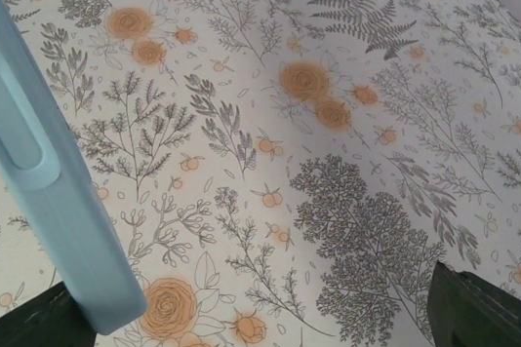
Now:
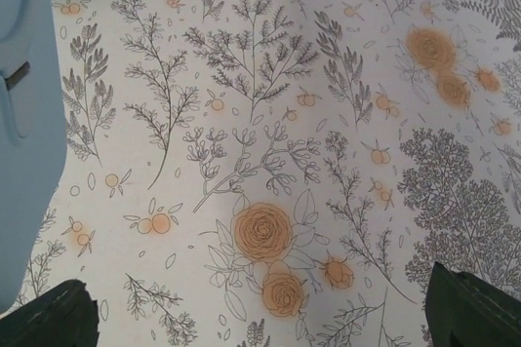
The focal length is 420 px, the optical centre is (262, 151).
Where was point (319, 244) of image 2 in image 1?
[225, 304]
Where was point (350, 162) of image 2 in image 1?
[243, 213]
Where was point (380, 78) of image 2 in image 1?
[260, 122]
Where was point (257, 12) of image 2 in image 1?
[128, 92]
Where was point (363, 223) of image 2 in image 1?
[266, 270]
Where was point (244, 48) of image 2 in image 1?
[120, 130]
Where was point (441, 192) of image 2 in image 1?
[339, 217]
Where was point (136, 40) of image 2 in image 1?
hidden
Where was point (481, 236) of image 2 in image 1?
[386, 249]
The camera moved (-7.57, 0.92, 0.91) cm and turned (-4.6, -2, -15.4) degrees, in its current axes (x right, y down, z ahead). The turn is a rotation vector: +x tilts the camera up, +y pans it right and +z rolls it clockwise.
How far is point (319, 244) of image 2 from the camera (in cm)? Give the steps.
Same point in image 1: (225, 304)
Lens distortion: small
Without the rotation = (225, 304) rotated by (4.6, 2, 15.4) degrees = (207, 254)
Parallax in x = 207 - 319 = -112 px
Pixels from centre = 207 - 262 = -55 px
Depth = (focal length * move right - pixels from centre * move ahead) / parallax = (420 * (-7.57) - (-55) * 0.91) / (-112) = (-3179.4 - (-50.05)) / (-112) = -3129.35 / (-112) = 27.9 cm
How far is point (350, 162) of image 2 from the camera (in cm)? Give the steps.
Same point in image 1: (243, 213)
Lens distortion: small
Without the rotation = (243, 213) rotated by (4.6, 2, 15.4) degrees = (246, 174)
Parallax in x = 246 - 350 = -104 px
Pixels from centre = 246 - 262 = -16 px
Depth = (focal length * move right - pixels from centre * move ahead) / parallax = (420 * (-7.57) - (-16) * 0.91) / (-104) = (-3179.4 - (-14.56)) / (-104) = -3164.84 / (-104) = 30.4 cm
